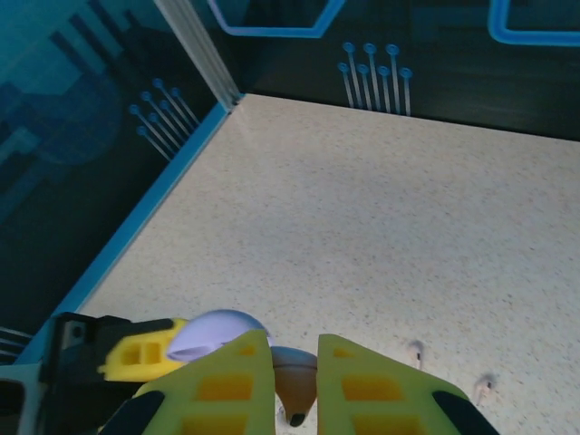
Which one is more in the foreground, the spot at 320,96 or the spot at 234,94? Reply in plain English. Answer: I'd say the spot at 320,96.
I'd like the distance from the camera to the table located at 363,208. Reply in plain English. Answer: I'd say 0.550 m.
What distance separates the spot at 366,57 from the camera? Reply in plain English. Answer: It's 0.566 m away.
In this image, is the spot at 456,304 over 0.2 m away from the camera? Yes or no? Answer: Yes.
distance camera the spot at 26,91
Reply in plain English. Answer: About 0.537 m from the camera.
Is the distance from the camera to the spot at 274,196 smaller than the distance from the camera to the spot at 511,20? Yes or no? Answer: No.
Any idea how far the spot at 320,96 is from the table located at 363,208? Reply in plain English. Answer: Close to 0.277 m.
